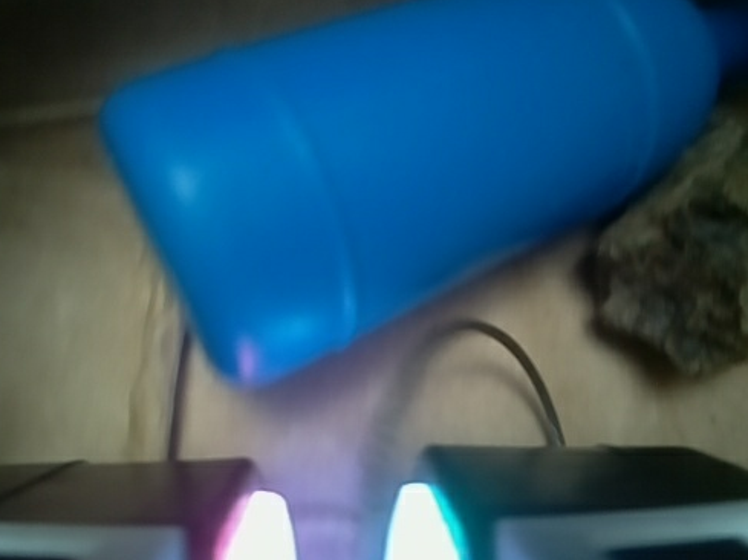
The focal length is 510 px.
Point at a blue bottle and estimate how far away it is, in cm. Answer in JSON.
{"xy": [325, 175], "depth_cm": 4.5}
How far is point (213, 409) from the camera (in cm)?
6.7
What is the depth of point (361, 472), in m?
0.068
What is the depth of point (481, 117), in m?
0.048
